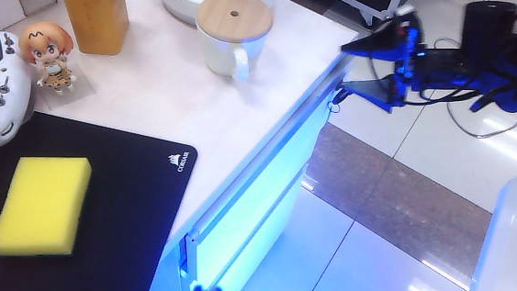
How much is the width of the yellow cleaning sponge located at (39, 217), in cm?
7.1
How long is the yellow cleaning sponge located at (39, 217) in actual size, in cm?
10.0
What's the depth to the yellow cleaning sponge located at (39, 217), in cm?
40.4
